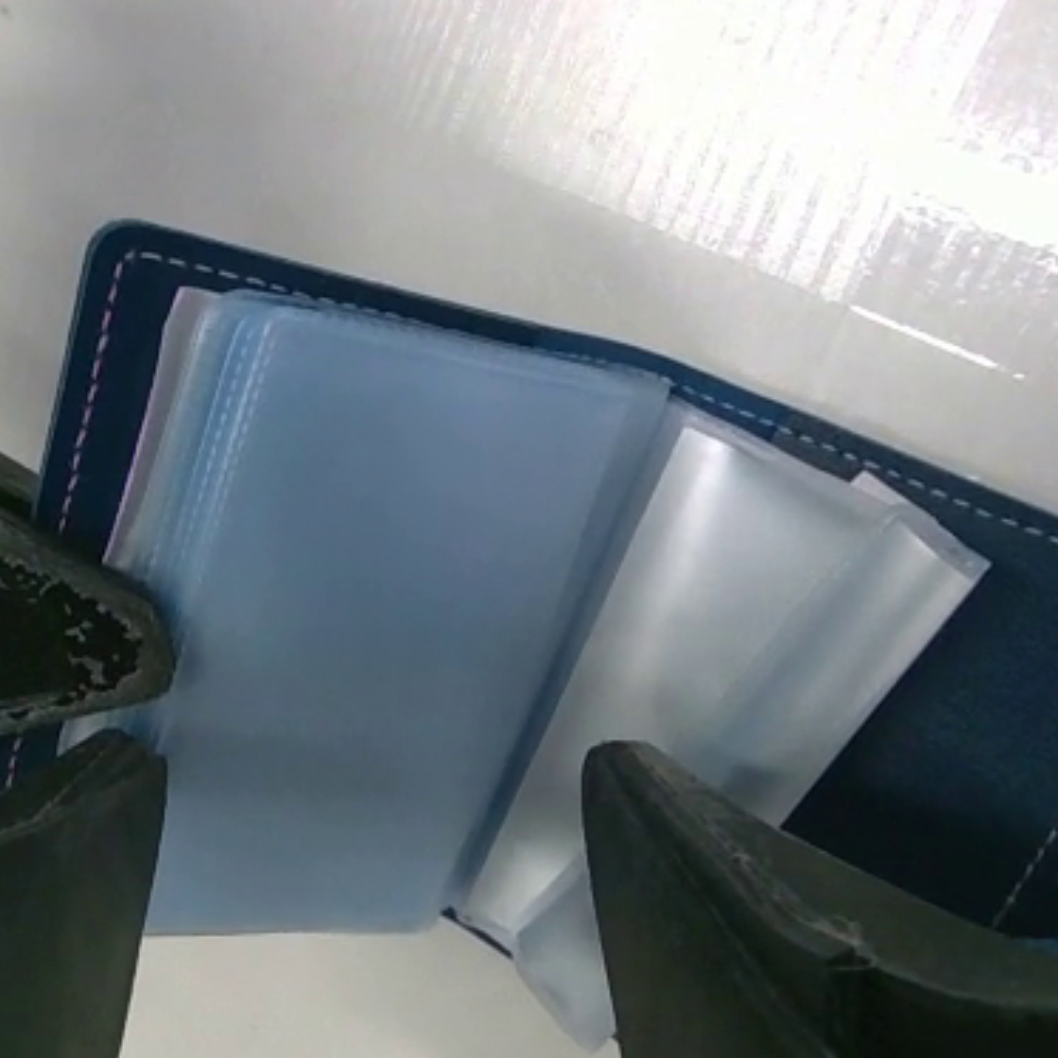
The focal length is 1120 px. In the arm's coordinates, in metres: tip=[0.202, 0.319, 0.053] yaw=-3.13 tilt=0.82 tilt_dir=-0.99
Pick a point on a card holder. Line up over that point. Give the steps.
Card holder: at (968, 789)
Spot straight below the gripper: (427, 746)
Error right in the picture: about 0.067 m
Error up in the picture: about -0.005 m
Picture right, in the arm's axes = (cos(yaw), sin(yaw)) = (cos(-3.13), sin(-3.13)) = (-1.000, -0.012)
Picture up, in the arm's axes = (-sin(yaw), cos(yaw)) = (0.012, -1.000)
Move = error right * picture right + error up * picture up = 0.067 * (-1.000, -0.012) + (-0.005) * (0.012, -1.000) = (-0.067, 0.004) m
Goal = tip + move = (0.202, 0.319) + (-0.067, 0.004) = (0.135, 0.323) m
Length of the move = sqrt((-0.067)^2 + 0.004^2) = 0.067 m
Lined up already (within 0.02 m)? 0.067 >= 0.02, so no
